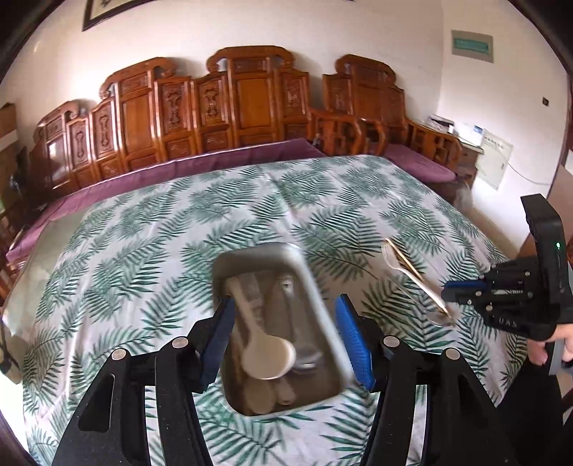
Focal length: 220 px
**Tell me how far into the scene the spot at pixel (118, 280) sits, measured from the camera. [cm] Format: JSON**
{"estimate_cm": 30.5}

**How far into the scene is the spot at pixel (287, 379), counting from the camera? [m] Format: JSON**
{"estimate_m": 0.213}

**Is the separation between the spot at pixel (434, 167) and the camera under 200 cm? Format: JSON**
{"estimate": true}

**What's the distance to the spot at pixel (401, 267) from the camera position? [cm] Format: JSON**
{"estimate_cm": 33.6}

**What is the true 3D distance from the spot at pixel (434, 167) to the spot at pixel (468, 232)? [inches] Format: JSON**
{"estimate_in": 32.6}

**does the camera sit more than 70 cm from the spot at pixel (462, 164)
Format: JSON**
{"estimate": true}

